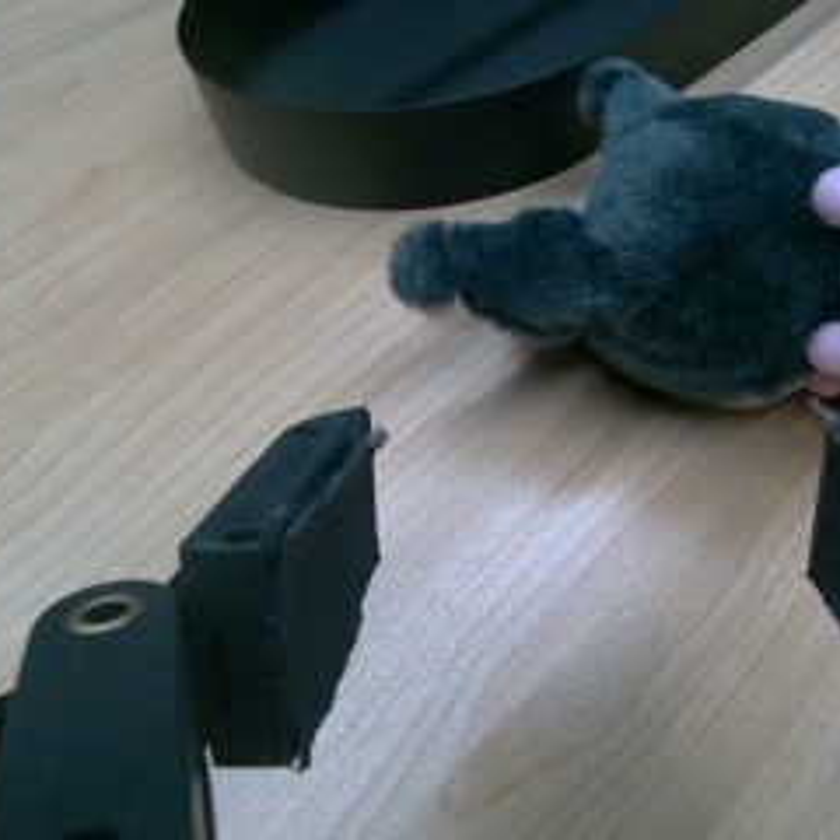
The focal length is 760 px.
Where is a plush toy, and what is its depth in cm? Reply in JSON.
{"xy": [789, 253], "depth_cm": 13.2}
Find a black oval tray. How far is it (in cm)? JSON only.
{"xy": [407, 61], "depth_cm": 26.1}
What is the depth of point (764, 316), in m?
0.134
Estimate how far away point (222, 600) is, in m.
0.070
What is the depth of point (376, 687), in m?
0.134
